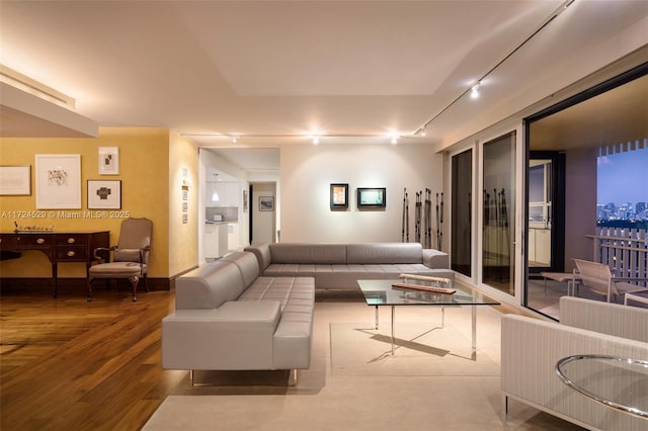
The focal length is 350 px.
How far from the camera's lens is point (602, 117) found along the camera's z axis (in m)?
4.79

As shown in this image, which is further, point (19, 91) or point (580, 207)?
point (580, 207)

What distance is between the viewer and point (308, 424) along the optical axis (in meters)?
2.03

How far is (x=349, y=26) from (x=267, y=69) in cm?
108

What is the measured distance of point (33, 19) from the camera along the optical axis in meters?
2.54

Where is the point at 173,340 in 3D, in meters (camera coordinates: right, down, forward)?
(-1.02, 0.85, 2.36)

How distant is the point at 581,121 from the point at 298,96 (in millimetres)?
4148

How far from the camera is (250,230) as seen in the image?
13.3 metres

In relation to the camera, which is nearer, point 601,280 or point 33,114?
point 33,114

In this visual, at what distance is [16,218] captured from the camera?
18.4ft

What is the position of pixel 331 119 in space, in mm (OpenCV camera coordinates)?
(116, -1462, 5293)

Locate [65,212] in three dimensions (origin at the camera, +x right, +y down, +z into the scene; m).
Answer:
(-4.23, -0.04, 5.66)

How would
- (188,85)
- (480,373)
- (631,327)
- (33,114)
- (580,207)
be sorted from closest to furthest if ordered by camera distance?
(631,327) → (480,373) → (33,114) → (188,85) → (580,207)

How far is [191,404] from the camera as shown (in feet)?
7.41

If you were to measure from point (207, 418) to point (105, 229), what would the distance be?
15.5 ft

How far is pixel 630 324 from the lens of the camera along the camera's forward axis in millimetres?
2188

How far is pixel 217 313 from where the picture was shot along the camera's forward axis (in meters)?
2.49

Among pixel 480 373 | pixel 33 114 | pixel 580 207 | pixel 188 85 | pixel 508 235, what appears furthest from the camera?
pixel 580 207

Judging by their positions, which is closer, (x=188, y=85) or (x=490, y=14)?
(x=490, y=14)

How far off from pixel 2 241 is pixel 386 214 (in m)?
6.26

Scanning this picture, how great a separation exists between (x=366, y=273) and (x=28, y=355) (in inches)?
147

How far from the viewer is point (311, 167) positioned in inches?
279

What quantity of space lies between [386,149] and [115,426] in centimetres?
622
